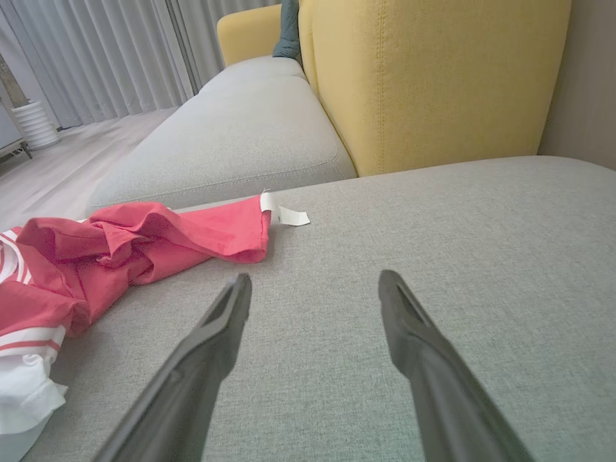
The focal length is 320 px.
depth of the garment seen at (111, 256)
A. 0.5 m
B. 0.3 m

B.

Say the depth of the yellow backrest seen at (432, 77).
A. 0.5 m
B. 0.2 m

A.

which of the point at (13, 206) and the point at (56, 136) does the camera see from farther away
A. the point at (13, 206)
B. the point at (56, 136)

B.

